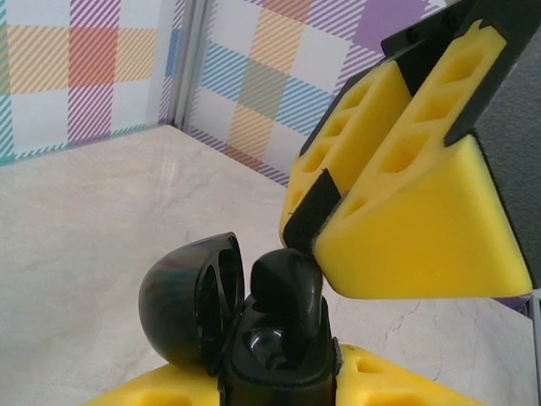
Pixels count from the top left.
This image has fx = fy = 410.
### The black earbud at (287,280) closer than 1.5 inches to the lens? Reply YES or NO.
NO.

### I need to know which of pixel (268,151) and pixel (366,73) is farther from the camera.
pixel (268,151)

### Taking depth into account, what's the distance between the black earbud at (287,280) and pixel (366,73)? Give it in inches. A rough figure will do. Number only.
3

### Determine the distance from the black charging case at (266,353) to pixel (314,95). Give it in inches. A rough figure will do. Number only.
27

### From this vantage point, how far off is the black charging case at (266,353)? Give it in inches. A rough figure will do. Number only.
3

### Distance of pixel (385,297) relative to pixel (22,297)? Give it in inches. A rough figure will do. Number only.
15

